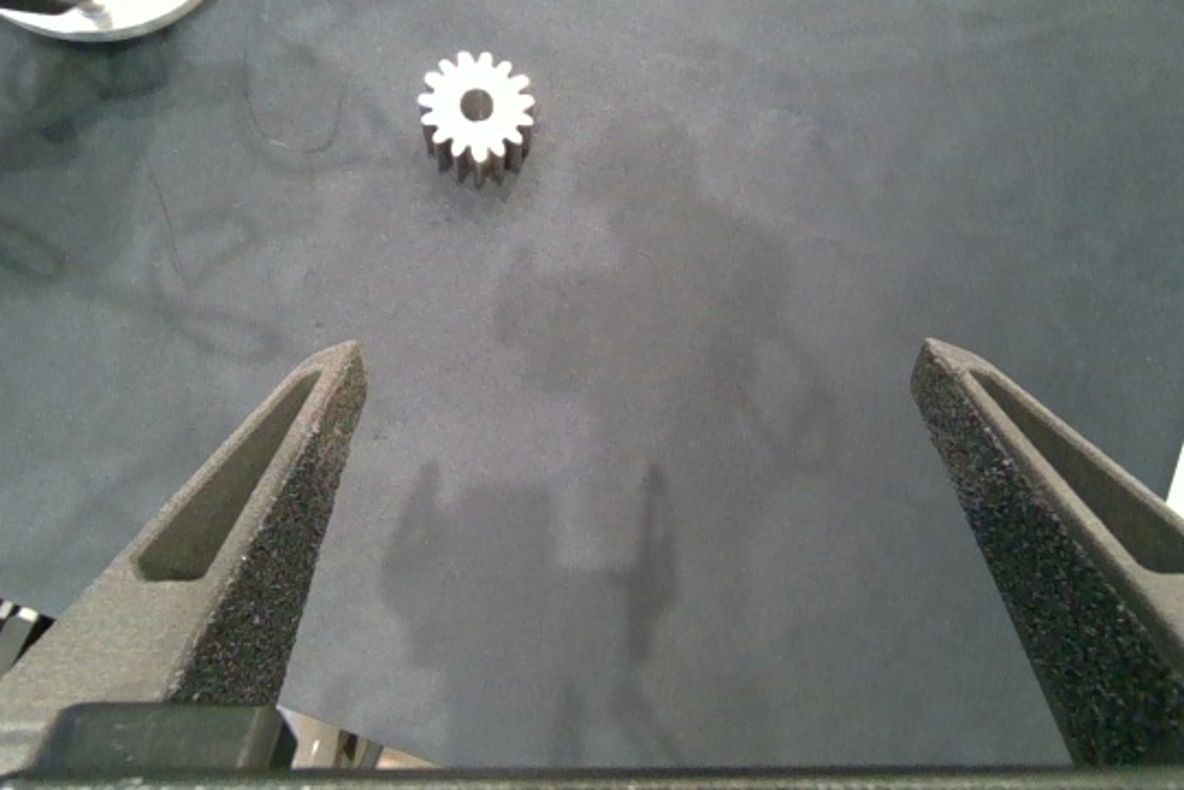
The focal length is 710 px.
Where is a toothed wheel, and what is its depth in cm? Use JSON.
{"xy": [479, 106], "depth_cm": 32.1}
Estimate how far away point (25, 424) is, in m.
0.304
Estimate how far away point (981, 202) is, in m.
0.362
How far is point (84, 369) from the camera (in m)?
0.309
